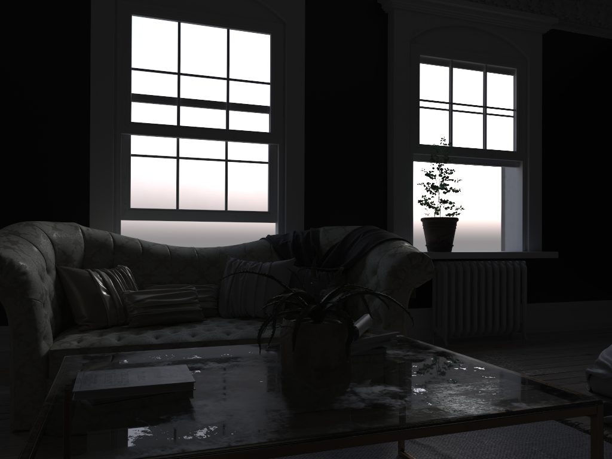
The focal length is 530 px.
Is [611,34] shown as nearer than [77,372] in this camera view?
No

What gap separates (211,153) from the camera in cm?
473

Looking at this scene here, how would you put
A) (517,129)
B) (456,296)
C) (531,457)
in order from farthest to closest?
(517,129)
(456,296)
(531,457)

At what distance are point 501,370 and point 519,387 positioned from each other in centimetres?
21

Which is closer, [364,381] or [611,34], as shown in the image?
[364,381]

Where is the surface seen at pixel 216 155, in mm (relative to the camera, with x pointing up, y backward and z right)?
(755, -4741, -799)

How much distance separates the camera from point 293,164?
192 inches

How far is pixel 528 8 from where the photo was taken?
5.91 meters

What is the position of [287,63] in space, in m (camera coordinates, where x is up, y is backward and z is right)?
(1.62, -4.85, -0.17)

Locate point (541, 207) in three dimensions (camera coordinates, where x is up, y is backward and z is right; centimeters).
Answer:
(36, -583, 260)

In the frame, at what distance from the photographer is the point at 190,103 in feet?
15.1

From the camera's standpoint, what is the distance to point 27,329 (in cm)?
277

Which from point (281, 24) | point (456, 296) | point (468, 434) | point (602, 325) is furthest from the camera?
point (602, 325)

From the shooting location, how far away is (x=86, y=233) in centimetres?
375

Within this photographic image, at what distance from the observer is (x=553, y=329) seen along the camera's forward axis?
6.00m

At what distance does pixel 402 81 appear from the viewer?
5253 millimetres

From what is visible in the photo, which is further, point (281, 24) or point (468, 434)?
point (281, 24)

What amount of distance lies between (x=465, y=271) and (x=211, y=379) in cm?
405

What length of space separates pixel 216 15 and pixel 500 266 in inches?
143

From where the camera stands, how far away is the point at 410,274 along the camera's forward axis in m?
3.52

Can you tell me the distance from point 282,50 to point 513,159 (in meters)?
2.75

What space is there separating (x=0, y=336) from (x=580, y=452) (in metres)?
4.07

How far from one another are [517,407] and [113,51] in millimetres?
4161
